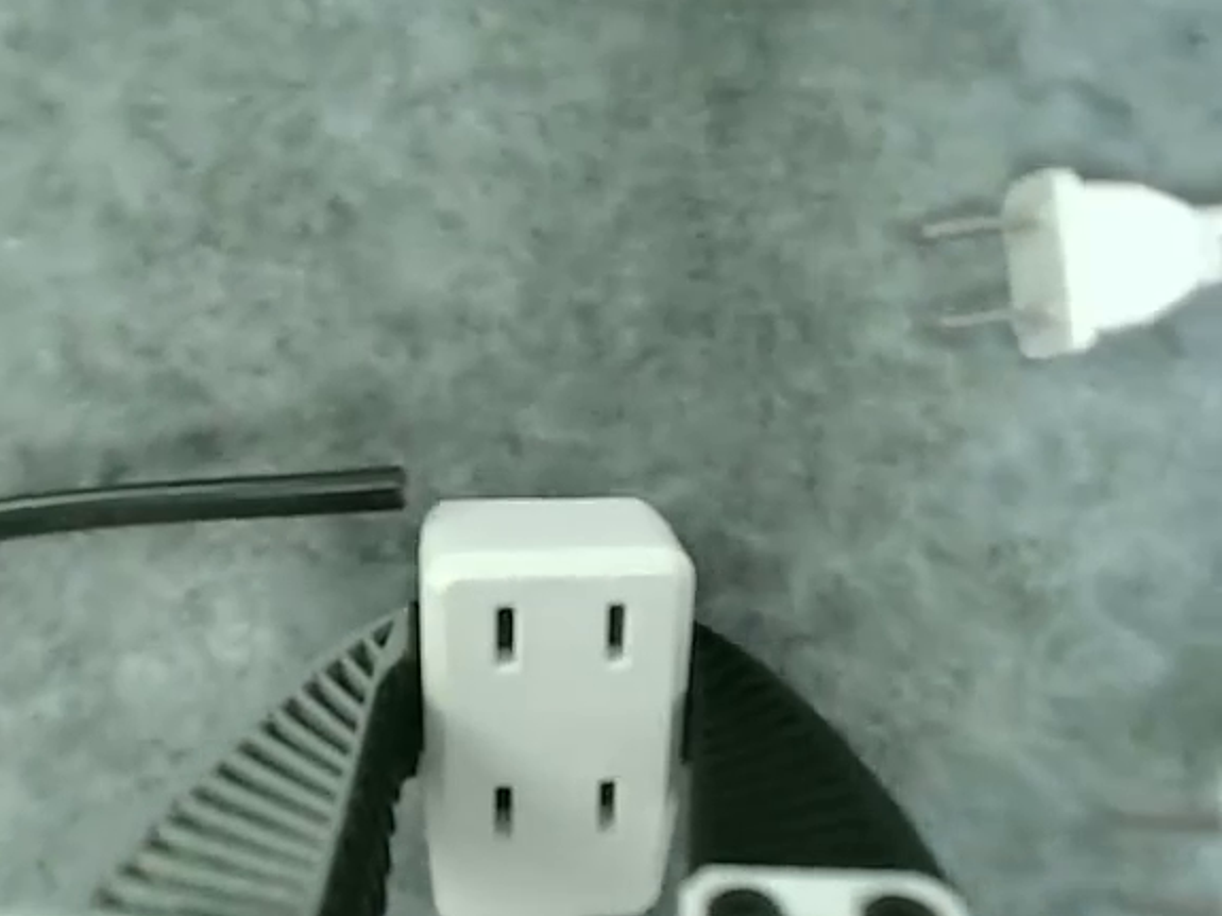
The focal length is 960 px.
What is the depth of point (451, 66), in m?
0.124
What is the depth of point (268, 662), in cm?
12.4
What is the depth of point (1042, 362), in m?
0.138
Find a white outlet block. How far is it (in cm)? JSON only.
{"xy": [553, 738], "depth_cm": 10.3}
